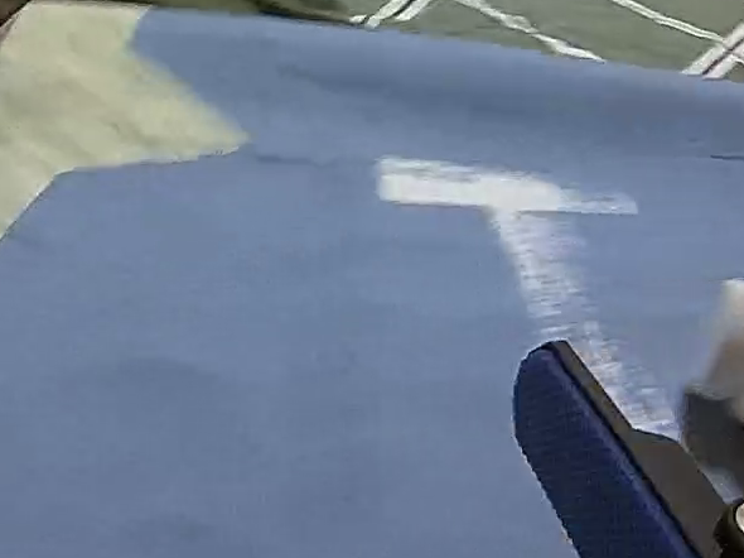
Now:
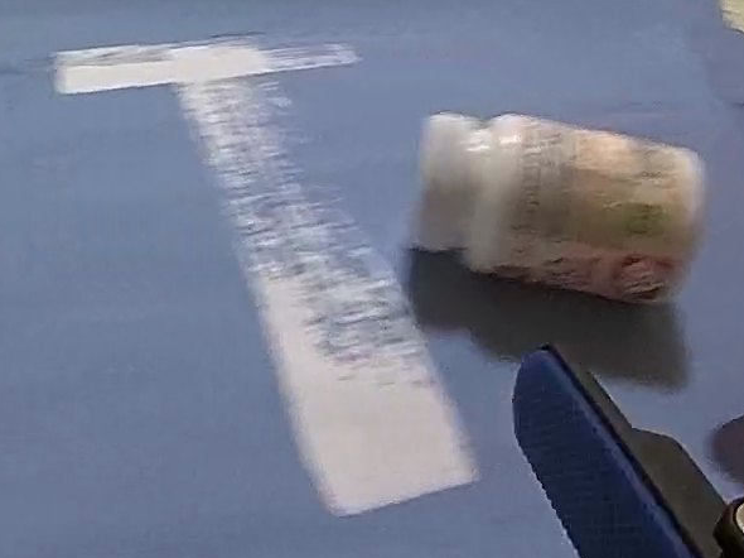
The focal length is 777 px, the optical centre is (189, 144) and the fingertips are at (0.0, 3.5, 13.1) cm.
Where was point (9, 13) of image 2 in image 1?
[324, 108]
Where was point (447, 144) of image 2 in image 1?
[743, 308]
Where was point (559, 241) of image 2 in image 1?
out of view
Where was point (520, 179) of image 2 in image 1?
out of view
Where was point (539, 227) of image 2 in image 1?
out of view
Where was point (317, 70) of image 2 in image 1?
[606, 215]
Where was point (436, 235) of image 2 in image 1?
[719, 386]
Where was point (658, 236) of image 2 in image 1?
out of view
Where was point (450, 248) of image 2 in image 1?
[726, 398]
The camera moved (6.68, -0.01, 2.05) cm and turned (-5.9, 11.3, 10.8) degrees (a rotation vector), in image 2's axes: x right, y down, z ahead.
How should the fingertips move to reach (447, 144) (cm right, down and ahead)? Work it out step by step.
Match in image 1: (743, 308)
Lens distortion: too large to triangulate
Estimated depth ~ 20.6 cm
Right of the camera ~ 7.1 cm
Down from the camera ~ 0.0 cm
Offset = (right, down, depth) - fingertips = (7.1, 0.0, 20.6) - (0.0, 3.5, 13.1) = (7.1, -3.5, 7.5) cm
Between the fingers? no
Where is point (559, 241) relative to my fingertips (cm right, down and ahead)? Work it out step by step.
Match in image 1: out of view, so can't triangulate
Estimated depth ~ 19.4 cm
Right of the camera ~ 10.1 cm
Down from the camera ~ 2.7 cm
Offset = (right, down, depth) - fingertips = (10.1, 2.7, 19.4) - (0.0, 3.5, 13.1) = (10.1, -0.8, 6.3) cm
Between the fingers? no
